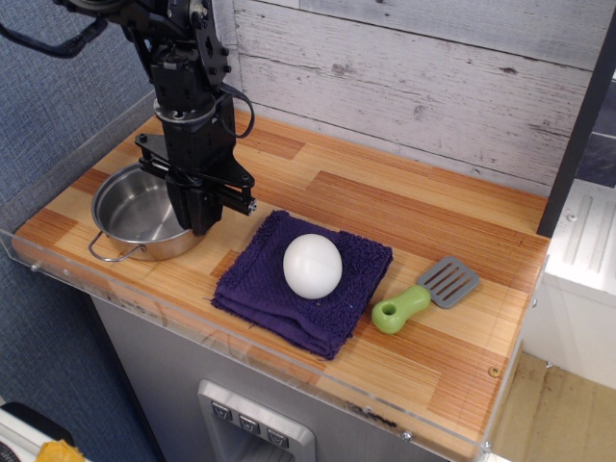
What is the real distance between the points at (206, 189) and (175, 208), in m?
0.041
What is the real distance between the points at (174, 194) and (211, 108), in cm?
8.1
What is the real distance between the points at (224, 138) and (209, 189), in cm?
3.8
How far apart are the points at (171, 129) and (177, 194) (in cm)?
5.6
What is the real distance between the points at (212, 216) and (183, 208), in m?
0.023
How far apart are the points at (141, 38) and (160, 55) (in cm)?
1.5
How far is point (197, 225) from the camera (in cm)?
44.2
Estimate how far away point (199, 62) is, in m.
0.364
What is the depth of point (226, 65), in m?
0.390
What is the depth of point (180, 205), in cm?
43.7
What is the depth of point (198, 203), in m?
0.422
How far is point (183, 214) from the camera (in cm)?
44.4
